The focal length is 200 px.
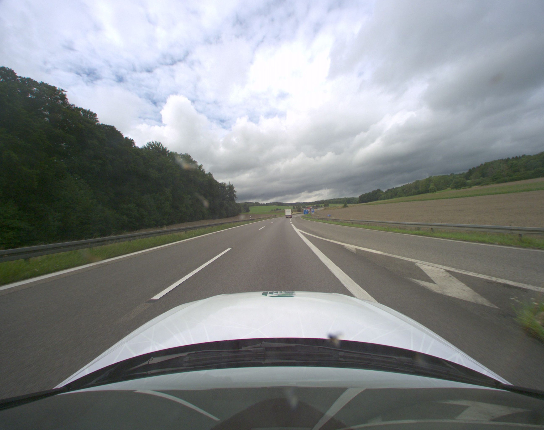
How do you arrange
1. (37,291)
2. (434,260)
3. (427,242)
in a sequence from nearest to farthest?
(37,291) → (434,260) → (427,242)

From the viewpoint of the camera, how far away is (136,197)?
6087 cm

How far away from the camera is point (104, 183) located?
217 feet

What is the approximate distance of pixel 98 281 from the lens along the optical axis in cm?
475

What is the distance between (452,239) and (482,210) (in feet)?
114

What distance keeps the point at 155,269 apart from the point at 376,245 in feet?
29.8

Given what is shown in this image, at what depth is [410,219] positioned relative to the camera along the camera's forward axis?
36.4 metres

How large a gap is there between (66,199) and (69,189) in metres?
3.69

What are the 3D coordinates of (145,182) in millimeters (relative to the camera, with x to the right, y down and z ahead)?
(-42606, -9931, 66677)

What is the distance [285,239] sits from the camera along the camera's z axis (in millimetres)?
12696

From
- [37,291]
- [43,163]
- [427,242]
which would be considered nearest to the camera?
[37,291]

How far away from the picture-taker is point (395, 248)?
8683mm

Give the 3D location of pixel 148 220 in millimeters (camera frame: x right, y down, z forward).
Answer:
(-39762, 2008, 63665)

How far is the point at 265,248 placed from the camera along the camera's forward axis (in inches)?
370

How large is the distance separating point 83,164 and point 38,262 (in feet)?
192

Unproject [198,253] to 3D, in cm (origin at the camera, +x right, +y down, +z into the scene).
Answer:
(-319, 160, 835)

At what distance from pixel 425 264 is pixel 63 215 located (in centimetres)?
5483

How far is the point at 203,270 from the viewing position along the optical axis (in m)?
5.67

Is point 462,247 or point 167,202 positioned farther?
point 167,202

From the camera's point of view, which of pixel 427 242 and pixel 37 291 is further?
pixel 427 242

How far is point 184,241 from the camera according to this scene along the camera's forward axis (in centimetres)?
1236

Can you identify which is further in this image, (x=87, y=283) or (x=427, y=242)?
(x=427, y=242)

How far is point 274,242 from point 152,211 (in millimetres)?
67361
